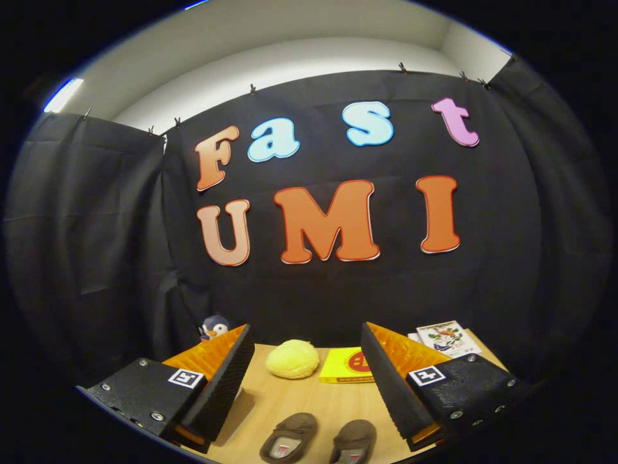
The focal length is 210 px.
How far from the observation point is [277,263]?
81.4cm

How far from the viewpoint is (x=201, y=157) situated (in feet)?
3.082

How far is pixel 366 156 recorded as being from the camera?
0.685 meters

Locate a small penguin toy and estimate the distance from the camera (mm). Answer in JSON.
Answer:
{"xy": [214, 327], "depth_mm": 602}

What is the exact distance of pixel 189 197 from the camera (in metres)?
0.968

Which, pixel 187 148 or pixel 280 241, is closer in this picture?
pixel 280 241

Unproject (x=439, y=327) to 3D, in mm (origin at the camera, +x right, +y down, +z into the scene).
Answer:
(430, 352, 531)

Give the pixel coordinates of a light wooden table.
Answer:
(303, 403)

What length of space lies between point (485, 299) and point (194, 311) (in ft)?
4.630

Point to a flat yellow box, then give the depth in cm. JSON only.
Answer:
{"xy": [347, 366], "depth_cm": 48.7}

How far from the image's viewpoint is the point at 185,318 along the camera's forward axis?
0.938m

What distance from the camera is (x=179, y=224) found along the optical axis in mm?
983

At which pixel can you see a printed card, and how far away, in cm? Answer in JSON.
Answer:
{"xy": [448, 338], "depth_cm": 44.8}

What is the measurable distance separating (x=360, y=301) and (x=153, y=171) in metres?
1.375

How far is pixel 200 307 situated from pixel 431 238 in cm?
117.3

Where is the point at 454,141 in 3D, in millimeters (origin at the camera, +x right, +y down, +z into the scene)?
(535, -392, 578)

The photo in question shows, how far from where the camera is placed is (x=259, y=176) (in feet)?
2.701

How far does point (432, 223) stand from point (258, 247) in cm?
66.4

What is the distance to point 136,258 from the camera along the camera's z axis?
31.64 inches

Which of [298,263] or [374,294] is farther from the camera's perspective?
[298,263]

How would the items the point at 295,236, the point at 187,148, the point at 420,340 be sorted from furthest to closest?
1. the point at 187,148
2. the point at 295,236
3. the point at 420,340
